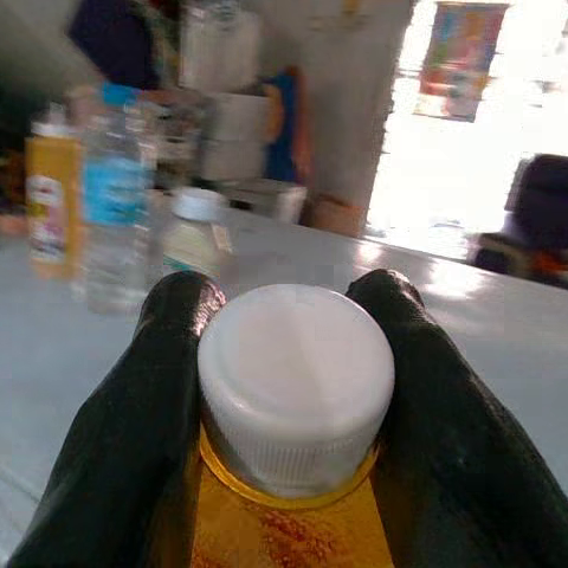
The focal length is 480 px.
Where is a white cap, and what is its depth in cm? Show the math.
Pixel: (298, 361)
Edges: (296, 285), (296, 497)
Size in the image = 497 - 285 = 212 px
Physical size ~ 3.1 cm
Distance from the camera = focal length * physical size / size in the image = 480 * 3.1 / 212 = 7.0 cm
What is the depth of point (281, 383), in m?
0.061
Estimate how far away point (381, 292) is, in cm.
8.3
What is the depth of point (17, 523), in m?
0.231
